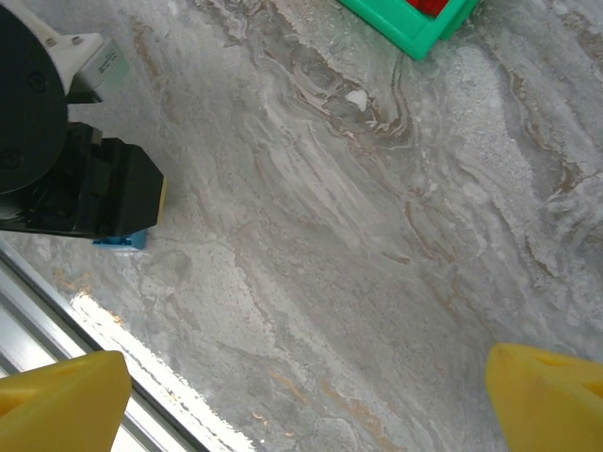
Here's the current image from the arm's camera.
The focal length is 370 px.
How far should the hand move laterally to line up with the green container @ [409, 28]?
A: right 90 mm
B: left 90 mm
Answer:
A: right 90 mm
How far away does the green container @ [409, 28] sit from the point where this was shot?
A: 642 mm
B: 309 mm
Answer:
B: 309 mm
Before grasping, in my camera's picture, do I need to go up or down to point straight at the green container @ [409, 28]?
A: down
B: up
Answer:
B: up
